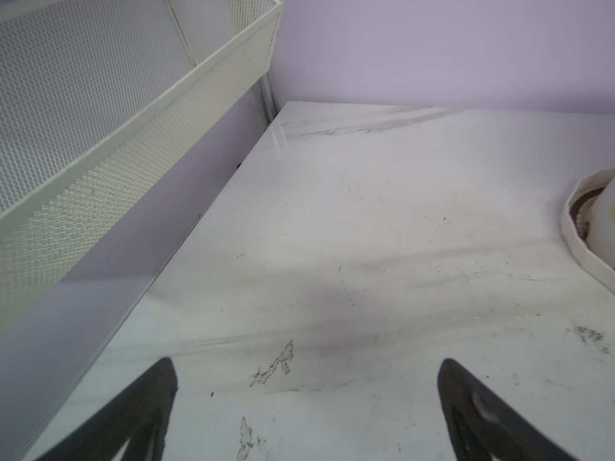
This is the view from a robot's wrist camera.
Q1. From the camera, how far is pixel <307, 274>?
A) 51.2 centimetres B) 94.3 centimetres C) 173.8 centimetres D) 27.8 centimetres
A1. D

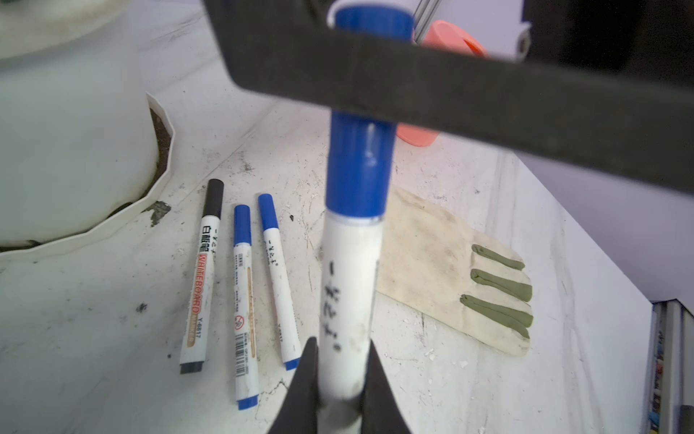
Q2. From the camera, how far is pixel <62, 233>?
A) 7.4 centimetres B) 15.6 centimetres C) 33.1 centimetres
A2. B

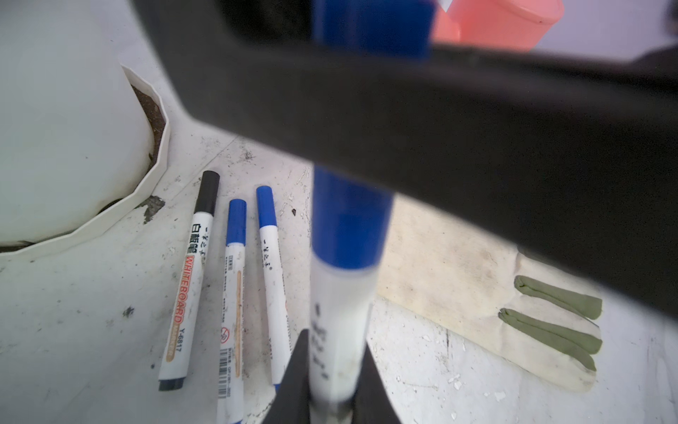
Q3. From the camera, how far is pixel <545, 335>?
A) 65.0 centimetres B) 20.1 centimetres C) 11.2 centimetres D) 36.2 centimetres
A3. B

